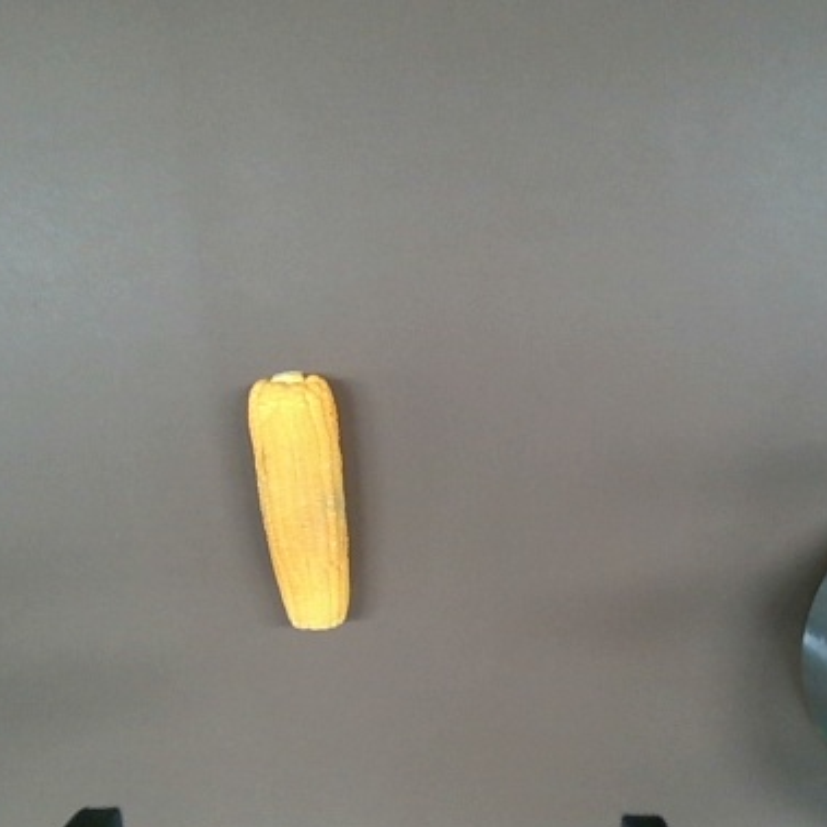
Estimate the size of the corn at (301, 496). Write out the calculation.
Actual size: about 15.6 cm
Edge pixels: (288, 371), (315, 629)
Size in pixels = sqrt((315 - 288)^2 + (629 - 371)^2) = 259 px
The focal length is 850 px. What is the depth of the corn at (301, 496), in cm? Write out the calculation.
Depth = focal length * actual size / size in pixels = 850 * 15.6 / 259 = 51.2 cm
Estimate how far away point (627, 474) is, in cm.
53.0
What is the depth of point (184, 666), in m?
0.558
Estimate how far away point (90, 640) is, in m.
0.552
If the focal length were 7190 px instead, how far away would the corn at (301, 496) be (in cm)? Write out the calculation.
Depth = focal length * actual size / size in pixels = 7190 * 15.6 / 259 = 433.1 cm
